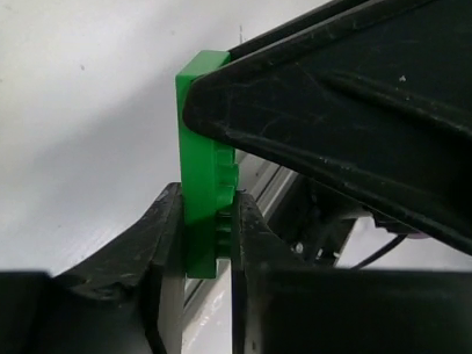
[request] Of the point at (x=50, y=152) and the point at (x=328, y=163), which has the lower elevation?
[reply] the point at (x=50, y=152)
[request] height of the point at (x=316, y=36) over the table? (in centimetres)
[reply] 24.6 cm
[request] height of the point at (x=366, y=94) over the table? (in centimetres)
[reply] 25.1 cm
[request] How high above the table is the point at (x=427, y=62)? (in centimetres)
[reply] 26.3 cm
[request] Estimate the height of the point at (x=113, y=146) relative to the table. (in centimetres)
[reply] 0.0 cm
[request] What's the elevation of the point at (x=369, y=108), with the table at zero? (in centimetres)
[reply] 24.9 cm
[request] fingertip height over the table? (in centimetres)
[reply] 18.7 cm
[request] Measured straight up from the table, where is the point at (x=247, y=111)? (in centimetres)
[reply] 22.6 cm
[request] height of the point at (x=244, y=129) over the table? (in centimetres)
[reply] 22.4 cm
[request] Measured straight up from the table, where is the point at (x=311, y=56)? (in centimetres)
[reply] 24.3 cm
